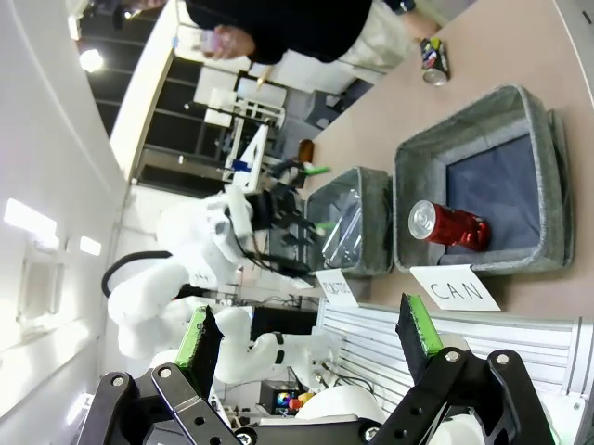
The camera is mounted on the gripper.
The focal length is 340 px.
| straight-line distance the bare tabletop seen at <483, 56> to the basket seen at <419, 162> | 223 millimeters |
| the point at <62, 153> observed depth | 2641 millimeters |
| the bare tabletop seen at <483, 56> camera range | 447 millimeters |
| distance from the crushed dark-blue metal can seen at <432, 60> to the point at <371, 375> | 745 millimeters |
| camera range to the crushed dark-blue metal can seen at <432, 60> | 528 millimeters |
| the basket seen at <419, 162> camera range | 535 millimeters |
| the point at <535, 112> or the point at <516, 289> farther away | The point at <516, 289> |
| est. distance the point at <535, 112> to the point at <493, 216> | 176 millimeters |
